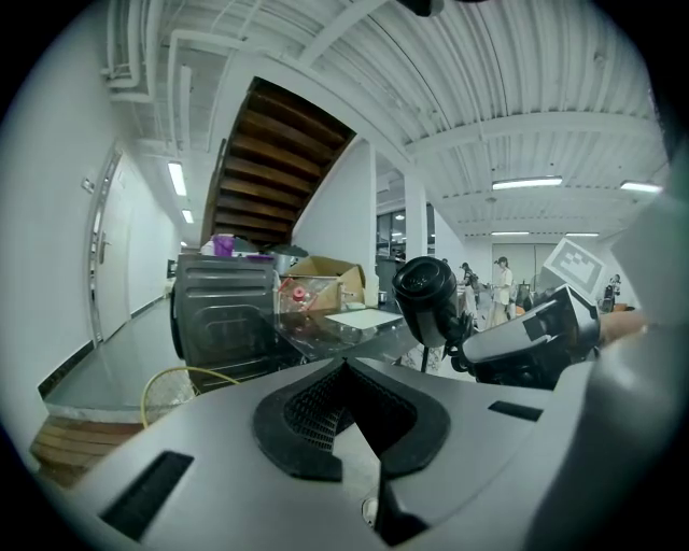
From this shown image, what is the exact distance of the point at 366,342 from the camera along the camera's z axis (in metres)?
0.51

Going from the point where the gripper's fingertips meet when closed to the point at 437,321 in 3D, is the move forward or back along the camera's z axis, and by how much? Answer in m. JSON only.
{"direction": "forward", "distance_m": 0.047}

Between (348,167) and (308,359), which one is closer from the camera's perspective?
(308,359)

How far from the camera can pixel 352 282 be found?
1.11 m

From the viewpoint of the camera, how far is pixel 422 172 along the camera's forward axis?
2146 millimetres

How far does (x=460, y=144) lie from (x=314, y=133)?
1.77 meters

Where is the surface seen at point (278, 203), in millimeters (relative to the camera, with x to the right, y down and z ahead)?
(-984, -1088, 2224)

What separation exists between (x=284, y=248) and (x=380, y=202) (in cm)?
448.5

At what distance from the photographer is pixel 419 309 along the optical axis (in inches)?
6.07

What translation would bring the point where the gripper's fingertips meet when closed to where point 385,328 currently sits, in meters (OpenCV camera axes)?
(0.165, 0.164, 0.531)

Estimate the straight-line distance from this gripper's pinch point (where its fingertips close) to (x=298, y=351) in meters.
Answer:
0.36

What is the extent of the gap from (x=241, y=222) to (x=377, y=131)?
215.8cm

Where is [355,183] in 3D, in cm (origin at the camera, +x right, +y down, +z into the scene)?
(13.8, -109.1, 175.1)

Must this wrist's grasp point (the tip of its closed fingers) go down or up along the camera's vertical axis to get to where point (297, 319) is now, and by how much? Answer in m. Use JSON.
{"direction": "down", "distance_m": 0.150}

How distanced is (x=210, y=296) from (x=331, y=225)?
1.64m

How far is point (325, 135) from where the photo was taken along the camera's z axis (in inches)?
60.21

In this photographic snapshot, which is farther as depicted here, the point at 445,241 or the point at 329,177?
the point at 445,241

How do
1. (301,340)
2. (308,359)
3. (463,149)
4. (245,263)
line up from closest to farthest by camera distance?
1. (308,359)
2. (301,340)
3. (245,263)
4. (463,149)

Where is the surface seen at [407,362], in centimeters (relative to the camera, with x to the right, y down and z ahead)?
(78.1, 106.0, 179.2)

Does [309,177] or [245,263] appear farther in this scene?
[309,177]

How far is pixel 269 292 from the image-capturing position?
0.89 m

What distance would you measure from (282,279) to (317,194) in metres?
1.55

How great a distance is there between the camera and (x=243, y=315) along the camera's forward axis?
786 millimetres

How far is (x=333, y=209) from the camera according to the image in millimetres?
2017

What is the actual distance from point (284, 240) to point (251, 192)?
111.0 cm

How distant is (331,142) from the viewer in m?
1.66

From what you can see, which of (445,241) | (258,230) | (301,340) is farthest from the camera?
(445,241)
